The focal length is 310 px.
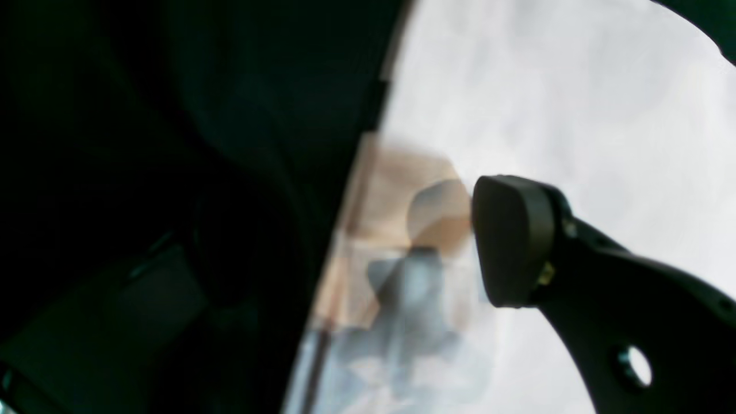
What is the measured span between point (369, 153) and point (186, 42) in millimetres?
66

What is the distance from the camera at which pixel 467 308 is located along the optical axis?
0.378 feet

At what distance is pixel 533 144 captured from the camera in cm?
11.5

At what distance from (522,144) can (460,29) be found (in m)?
0.05

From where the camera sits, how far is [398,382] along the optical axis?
0.379 ft

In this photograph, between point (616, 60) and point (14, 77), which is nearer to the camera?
point (14, 77)

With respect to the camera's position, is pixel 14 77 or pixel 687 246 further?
pixel 687 246

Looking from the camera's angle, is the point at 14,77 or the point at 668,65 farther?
the point at 668,65

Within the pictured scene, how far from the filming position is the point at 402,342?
0.12m

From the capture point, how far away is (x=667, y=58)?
119 mm

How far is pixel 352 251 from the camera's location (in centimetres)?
11.1

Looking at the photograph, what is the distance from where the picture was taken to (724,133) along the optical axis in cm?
12.7

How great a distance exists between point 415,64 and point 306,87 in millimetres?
39

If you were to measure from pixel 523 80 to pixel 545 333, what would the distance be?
9.5 cm

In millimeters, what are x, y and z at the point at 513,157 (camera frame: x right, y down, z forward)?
(52, -19, 114)

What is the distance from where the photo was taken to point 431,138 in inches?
4.38

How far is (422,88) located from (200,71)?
7.2 cm

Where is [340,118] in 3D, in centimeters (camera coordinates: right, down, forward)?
(-1.1, -3.2, 10.8)

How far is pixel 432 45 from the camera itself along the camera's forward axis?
0.11m

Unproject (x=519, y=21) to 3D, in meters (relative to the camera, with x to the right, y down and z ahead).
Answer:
(0.053, -0.068, 0.112)

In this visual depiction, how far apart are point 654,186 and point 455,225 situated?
8.3 cm
